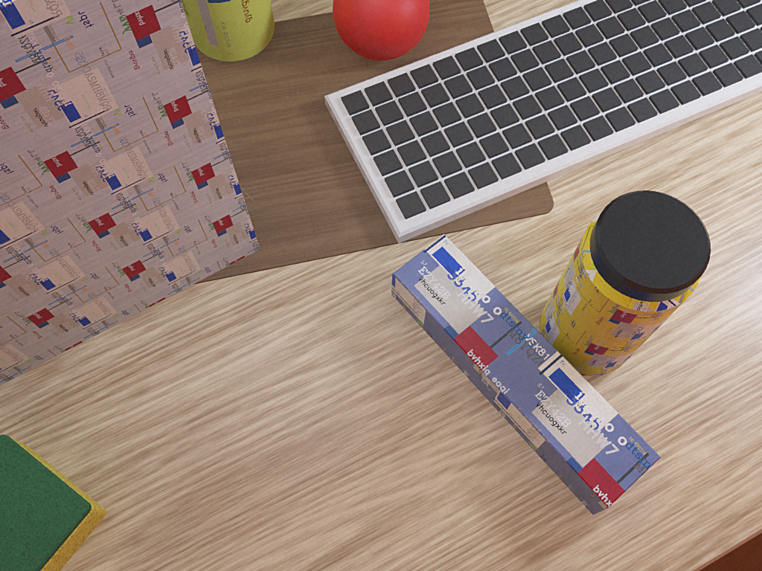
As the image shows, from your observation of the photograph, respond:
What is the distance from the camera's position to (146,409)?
0.510m

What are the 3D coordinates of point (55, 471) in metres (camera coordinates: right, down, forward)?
(-0.199, 0.114, 0.482)

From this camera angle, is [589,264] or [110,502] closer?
[589,264]

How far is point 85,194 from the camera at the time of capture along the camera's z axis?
0.400 meters

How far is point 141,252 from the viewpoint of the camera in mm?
473

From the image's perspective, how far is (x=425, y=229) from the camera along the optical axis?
1.811 feet

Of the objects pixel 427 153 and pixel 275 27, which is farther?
pixel 275 27

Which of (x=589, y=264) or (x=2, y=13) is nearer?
(x=2, y=13)

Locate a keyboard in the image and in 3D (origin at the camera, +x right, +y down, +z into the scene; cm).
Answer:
(542,101), at (12.0, -13.6, 58.2)

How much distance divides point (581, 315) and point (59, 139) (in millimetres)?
286

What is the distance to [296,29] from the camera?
0.629 meters

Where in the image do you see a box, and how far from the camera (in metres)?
[522, 375], 0.482 metres

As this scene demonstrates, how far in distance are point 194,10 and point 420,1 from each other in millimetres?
163

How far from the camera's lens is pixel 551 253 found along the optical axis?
555 millimetres

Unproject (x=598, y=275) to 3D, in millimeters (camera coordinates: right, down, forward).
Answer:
(113, -5, 409)

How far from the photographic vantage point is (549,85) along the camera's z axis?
591mm

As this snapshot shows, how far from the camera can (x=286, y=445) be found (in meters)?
0.502

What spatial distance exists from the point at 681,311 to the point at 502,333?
0.138 meters

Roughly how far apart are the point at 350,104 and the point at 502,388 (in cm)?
24.2
